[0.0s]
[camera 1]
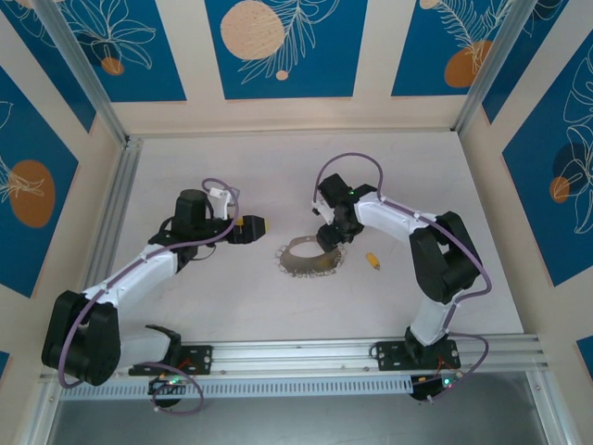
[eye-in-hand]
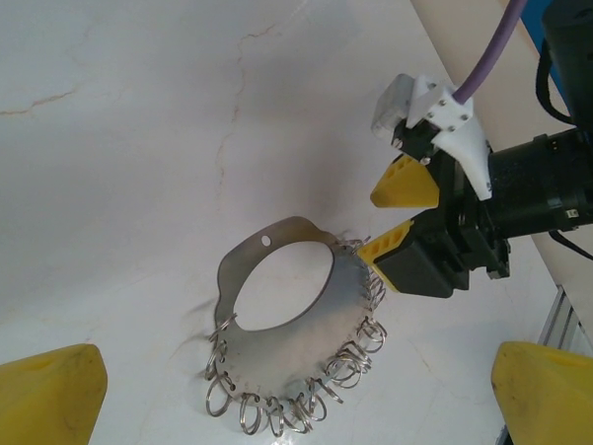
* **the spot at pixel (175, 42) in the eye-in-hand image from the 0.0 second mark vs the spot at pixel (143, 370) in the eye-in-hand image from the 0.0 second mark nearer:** The spot at pixel (143, 370) in the eye-in-hand image from the 0.0 second mark
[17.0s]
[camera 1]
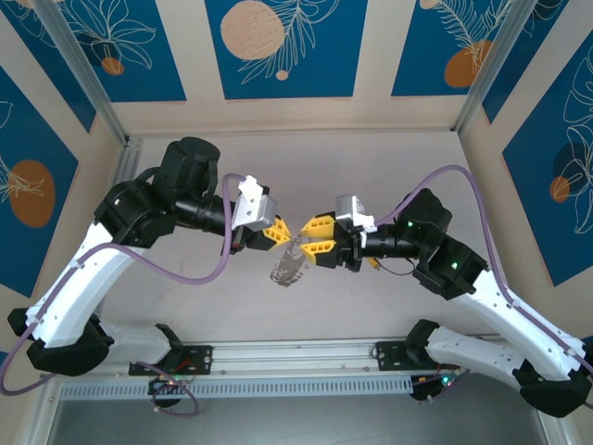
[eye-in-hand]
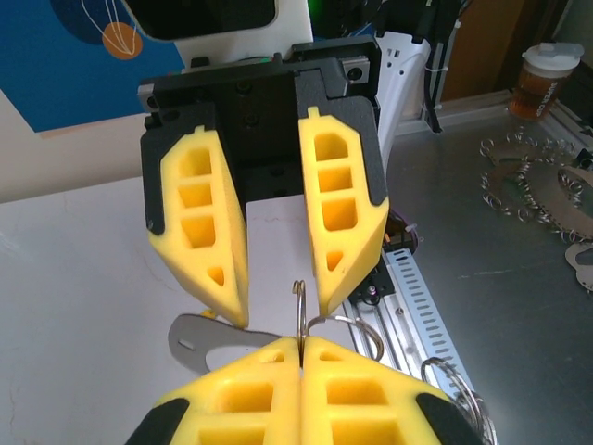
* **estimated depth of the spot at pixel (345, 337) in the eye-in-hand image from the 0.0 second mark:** 31.3 cm
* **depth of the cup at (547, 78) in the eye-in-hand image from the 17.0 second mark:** 69.7 cm
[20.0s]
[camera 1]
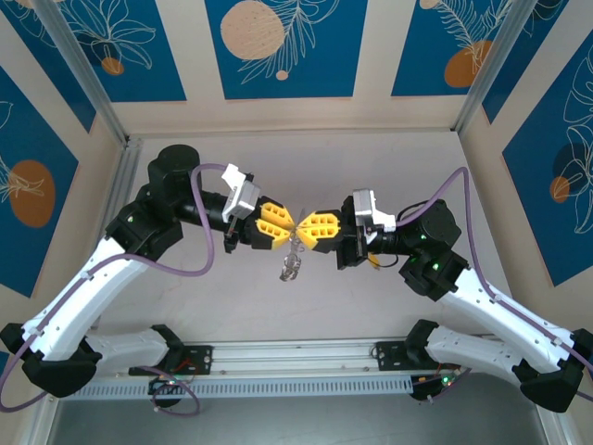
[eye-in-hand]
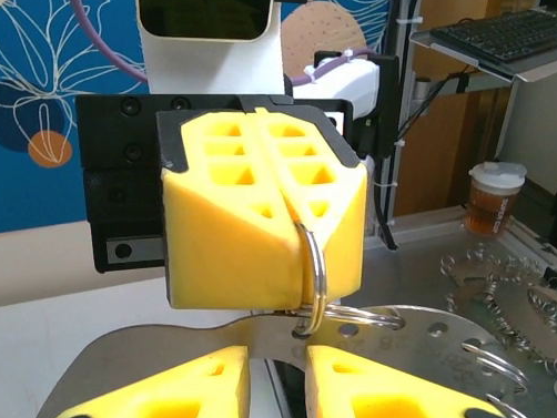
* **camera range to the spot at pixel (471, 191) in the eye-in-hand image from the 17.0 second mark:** 66.1 cm
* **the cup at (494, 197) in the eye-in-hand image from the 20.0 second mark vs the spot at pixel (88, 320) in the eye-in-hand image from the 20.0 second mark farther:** The cup at (494, 197) in the eye-in-hand image from the 20.0 second mark
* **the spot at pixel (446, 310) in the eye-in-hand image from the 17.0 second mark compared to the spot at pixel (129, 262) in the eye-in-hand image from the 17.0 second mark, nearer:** The spot at pixel (446, 310) in the eye-in-hand image from the 17.0 second mark
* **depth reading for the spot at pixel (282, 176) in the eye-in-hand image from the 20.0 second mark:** 10.4 cm
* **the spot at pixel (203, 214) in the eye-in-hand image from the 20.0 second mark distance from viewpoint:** 9.3 cm
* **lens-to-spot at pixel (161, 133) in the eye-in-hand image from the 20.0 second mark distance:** 11.7 cm
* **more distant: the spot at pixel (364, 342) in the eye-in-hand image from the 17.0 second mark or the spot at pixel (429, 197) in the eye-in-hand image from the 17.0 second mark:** The spot at pixel (429, 197) in the eye-in-hand image from the 17.0 second mark
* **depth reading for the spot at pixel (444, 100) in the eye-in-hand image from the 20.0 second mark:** 103.6 cm
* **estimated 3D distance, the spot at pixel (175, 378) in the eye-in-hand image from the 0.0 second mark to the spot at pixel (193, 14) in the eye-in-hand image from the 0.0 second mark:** 28.7 cm
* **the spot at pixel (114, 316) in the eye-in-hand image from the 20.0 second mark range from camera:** 71.2 cm
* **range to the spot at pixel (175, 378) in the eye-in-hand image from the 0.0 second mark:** 21.8 cm
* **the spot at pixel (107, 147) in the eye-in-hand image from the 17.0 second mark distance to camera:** 74.2 cm
